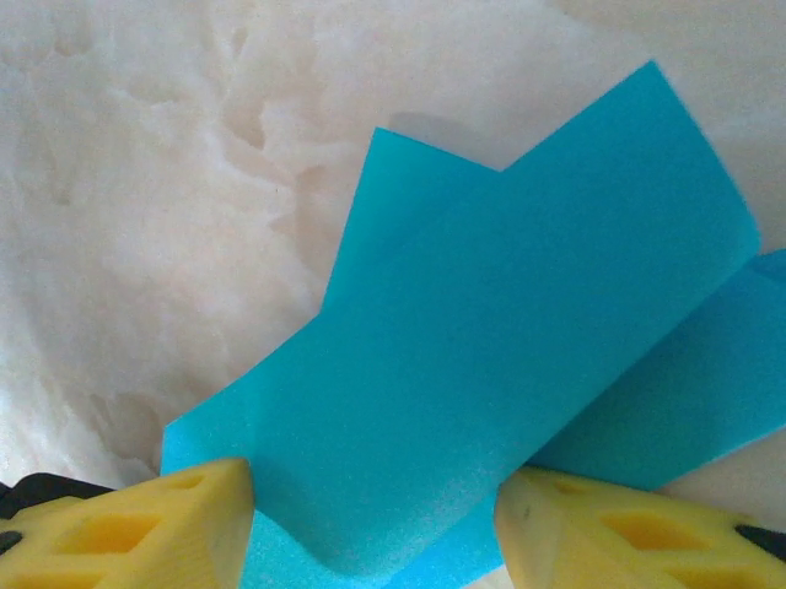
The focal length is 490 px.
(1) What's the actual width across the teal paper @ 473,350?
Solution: Around 3.9 centimetres.
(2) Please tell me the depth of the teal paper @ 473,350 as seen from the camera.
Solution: Around 7.9 centimetres.
